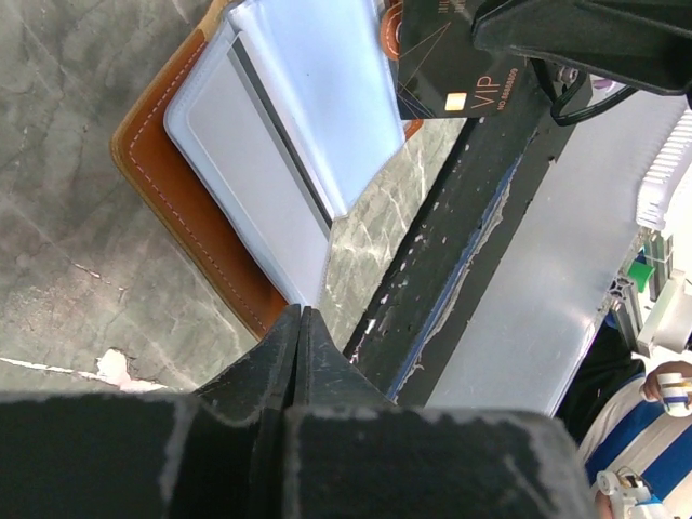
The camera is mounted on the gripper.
the point at (x=4, y=441) depth value (cm) ... 3
greater camera distance (the point at (x=670, y=121), the point at (x=506, y=479)) ... point at (x=670, y=121)
measured depth of the point at (x=406, y=183) (cm) ... 26
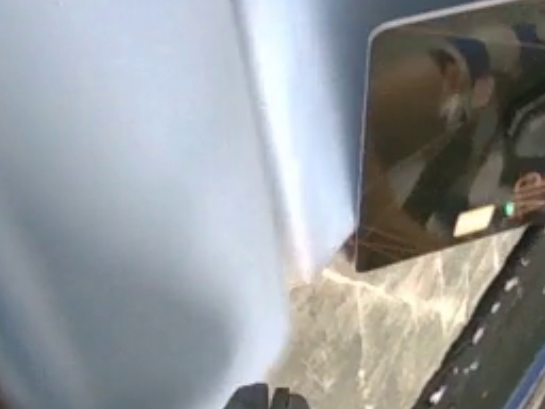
the point at (x=371, y=405) depth value (cm) ... 25
greater camera distance (the point at (x=516, y=241), the point at (x=9, y=256)) ... point at (x=516, y=241)
measured depth of the point at (x=77, y=297) (cm) ... 13
